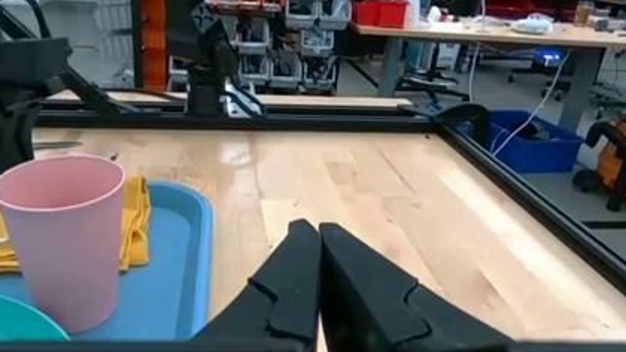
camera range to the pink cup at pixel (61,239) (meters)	0.273
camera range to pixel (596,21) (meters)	2.891
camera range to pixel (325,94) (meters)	2.336
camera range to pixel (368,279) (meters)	0.075
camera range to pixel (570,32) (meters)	2.636
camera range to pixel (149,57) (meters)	2.444
